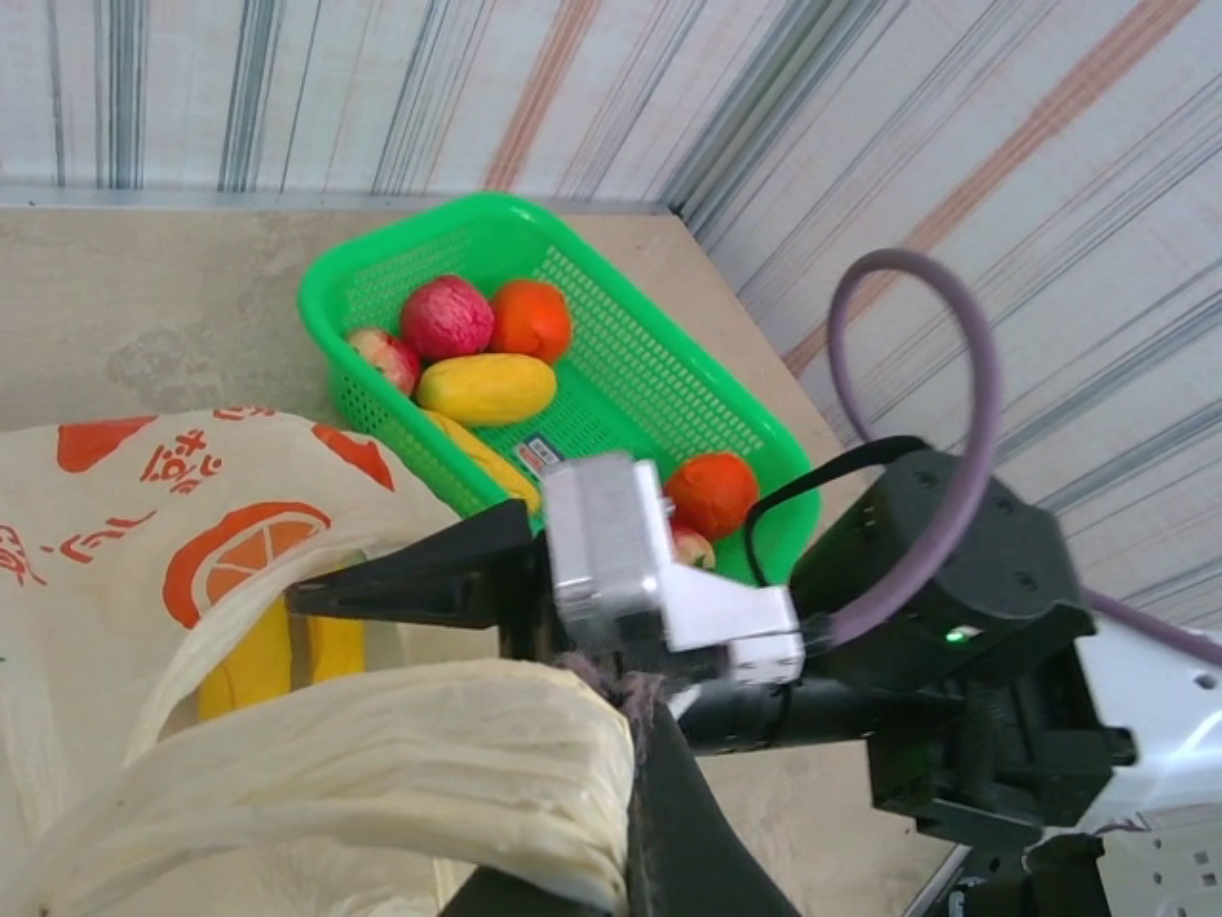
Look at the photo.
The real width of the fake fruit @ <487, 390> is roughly 2 inches.
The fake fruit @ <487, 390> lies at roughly 22 inches from the camera.
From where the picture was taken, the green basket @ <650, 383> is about 25 inches away.
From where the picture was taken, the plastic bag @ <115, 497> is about 10 inches away.
